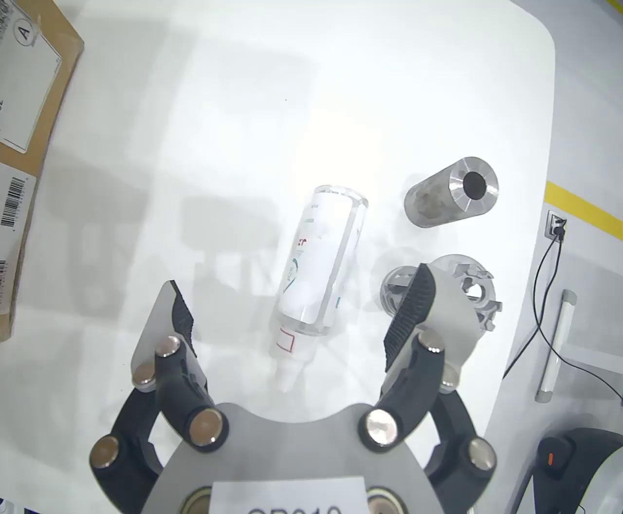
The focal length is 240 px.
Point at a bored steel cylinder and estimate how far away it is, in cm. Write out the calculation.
Pixel: (448, 197)
Edges: (438, 172), (464, 218)
Span in pixels = sqrt((464 - 438)^2 + (218 - 172)^2) = 53 px
True span ≈ 3.5 cm
Distance from the camera = focal length * true span / span in pixels = 240 * 3.5 / 53 = 15.8 cm
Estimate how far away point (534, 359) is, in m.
0.855
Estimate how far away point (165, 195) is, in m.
0.168
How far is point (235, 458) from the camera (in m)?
0.051
